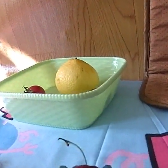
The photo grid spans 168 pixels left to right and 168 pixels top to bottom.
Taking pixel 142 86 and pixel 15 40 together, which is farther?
pixel 15 40

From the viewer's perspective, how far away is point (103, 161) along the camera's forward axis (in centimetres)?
19.0

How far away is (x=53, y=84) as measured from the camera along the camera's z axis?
0.40 m

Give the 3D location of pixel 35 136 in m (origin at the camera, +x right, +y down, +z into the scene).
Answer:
(-0.060, 0.064, 0.248)

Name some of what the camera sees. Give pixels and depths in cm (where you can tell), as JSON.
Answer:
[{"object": "dish", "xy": [61, 106], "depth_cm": 23.1}, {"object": "red tomato", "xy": [36, 89]}]

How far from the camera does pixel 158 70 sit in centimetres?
37.9

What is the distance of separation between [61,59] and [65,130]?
7.20 inches

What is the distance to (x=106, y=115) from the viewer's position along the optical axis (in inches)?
10.60

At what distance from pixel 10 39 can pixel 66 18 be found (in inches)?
5.77

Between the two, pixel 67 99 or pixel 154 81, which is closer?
pixel 67 99

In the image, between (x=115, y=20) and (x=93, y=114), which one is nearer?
(x=93, y=114)

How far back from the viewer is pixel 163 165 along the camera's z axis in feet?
0.57

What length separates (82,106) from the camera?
227 millimetres

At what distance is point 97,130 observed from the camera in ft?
0.79

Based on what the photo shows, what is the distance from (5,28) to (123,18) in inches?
10.36

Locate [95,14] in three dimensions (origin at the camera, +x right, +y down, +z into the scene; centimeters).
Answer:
(2.1, -13.7, 39.7)

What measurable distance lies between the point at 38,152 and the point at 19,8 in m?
0.33

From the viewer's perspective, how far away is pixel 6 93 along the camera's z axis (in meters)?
0.25
